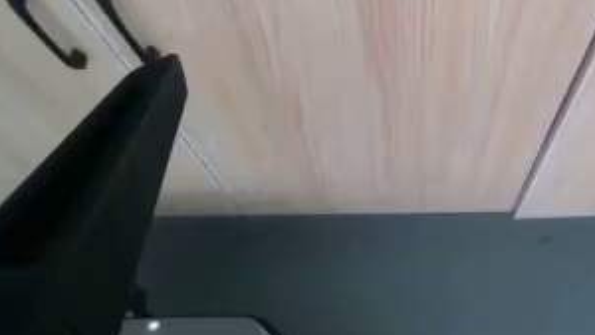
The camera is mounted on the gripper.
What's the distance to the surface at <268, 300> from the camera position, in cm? It's 110.4cm away.
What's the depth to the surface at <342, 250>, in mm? 1112mm, roughly.
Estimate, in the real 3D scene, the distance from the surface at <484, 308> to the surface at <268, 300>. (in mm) They're about 353mm apart.
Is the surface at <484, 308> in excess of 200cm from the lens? No
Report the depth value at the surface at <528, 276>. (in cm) That's 106.2cm.
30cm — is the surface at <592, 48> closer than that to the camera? No
